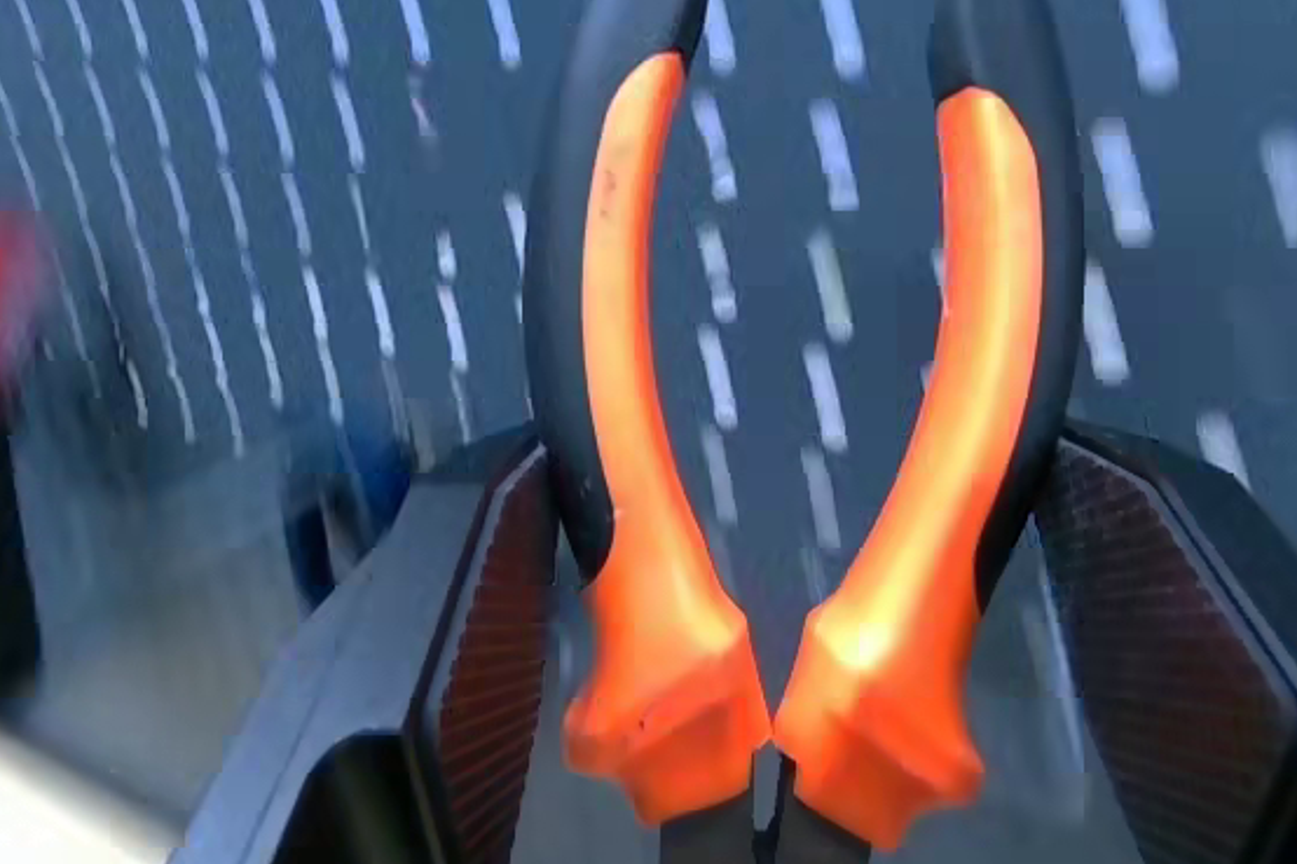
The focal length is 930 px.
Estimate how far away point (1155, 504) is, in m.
0.074
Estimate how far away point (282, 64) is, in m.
0.179
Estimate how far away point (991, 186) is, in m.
0.084
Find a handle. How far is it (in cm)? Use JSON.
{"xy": [874, 729], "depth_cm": 7.8}
